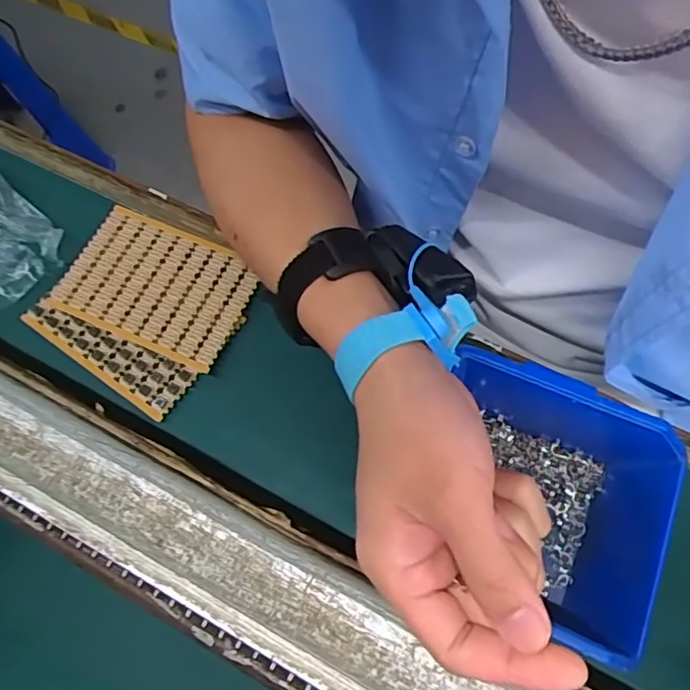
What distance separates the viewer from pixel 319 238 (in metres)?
0.311

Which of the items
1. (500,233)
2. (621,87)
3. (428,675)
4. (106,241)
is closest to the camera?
(621,87)

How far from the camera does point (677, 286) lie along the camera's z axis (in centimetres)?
24.3

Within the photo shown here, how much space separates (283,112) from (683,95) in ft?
0.686

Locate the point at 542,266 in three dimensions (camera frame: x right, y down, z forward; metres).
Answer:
(0.124, -0.049, 0.374)

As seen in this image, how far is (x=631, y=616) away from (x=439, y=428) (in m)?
0.156

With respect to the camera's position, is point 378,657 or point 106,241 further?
point 106,241

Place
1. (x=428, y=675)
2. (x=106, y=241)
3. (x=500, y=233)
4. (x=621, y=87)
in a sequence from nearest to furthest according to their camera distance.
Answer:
(x=621, y=87) → (x=428, y=675) → (x=500, y=233) → (x=106, y=241)

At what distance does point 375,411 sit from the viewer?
0.831 ft

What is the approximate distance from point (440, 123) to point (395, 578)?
0.715 feet

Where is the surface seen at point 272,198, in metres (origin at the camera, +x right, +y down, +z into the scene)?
(-0.042, -0.085, 0.346)

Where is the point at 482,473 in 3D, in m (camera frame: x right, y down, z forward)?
(0.051, 0.048, 0.223)

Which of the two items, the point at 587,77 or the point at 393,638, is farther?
the point at 393,638

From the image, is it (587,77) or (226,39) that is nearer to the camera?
(587,77)

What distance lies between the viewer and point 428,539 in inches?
9.06

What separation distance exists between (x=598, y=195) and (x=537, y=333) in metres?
0.130

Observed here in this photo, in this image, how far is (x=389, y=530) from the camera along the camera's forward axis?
23.0cm

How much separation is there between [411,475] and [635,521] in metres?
0.164

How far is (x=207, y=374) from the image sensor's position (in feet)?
1.252

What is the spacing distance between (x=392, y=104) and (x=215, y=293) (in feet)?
0.569

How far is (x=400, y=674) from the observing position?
10.38 inches

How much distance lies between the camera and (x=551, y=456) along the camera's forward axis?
354mm

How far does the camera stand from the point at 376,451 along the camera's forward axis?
0.807 feet
